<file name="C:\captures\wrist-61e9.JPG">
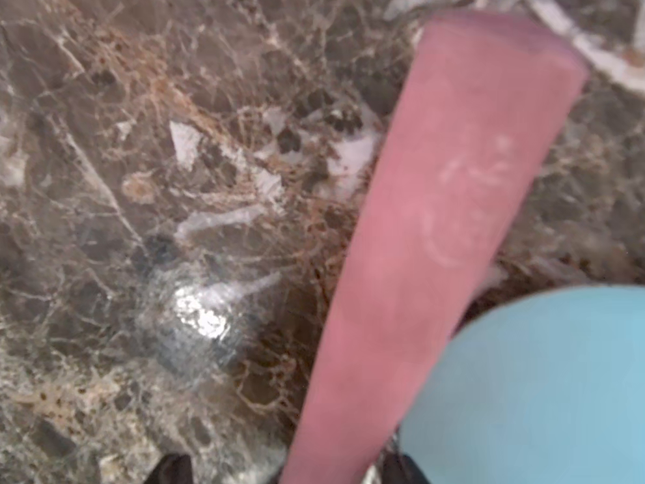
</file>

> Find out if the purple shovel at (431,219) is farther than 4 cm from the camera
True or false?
true
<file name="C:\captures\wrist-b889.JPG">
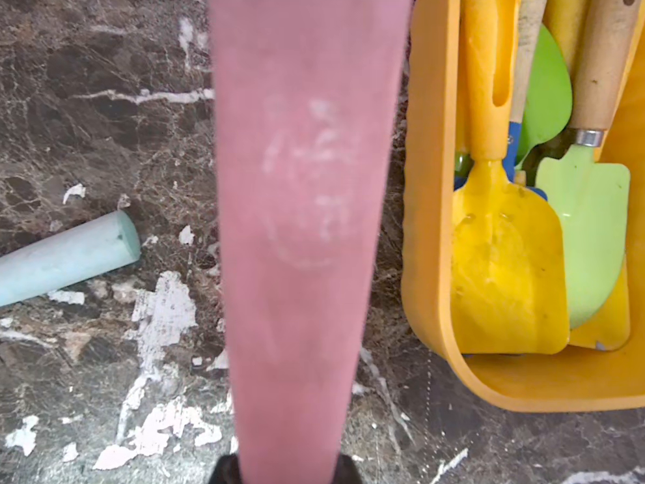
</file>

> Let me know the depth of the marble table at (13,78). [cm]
21.0 cm
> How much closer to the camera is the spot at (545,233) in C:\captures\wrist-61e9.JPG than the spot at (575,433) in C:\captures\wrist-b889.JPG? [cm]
21.7 cm
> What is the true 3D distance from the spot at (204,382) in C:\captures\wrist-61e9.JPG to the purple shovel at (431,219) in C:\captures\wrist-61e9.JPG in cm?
7.4 cm
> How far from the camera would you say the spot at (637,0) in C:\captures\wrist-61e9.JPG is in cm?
9.1 cm
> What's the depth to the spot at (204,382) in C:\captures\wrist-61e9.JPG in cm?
11.2 cm
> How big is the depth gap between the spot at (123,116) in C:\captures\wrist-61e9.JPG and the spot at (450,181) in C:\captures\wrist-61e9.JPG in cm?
3.4 cm
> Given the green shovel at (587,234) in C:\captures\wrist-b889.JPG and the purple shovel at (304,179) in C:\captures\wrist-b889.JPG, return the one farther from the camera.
the green shovel
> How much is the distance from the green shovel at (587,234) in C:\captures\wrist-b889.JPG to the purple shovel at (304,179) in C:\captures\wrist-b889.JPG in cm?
28.1 cm
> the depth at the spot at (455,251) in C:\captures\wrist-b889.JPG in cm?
25.6 cm
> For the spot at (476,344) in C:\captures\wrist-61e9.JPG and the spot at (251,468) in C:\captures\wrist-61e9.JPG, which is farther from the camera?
the spot at (251,468) in C:\captures\wrist-61e9.JPG
